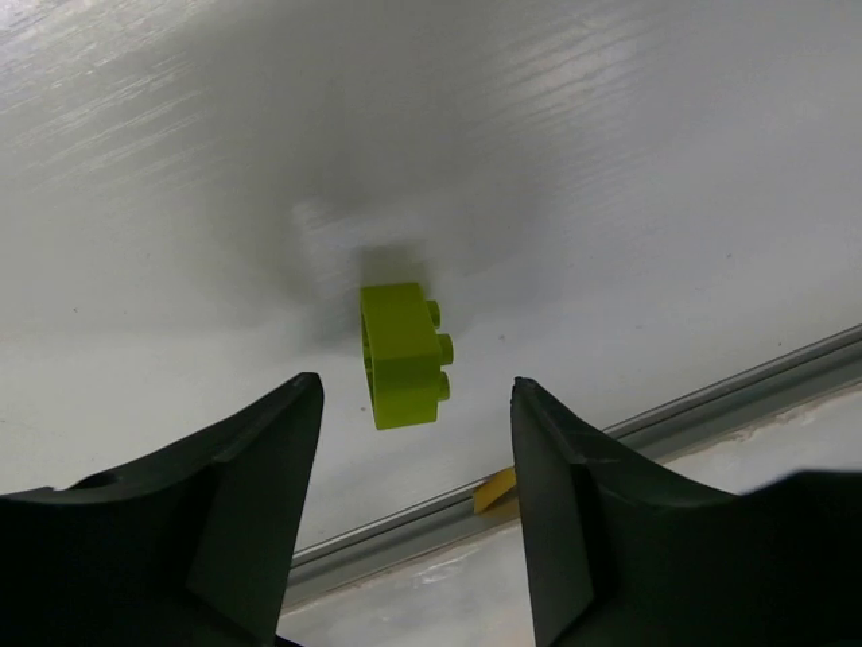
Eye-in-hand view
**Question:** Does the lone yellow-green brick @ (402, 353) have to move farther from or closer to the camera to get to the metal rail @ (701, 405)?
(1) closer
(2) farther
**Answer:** 2

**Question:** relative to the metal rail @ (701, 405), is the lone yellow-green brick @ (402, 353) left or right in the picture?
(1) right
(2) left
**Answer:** 2

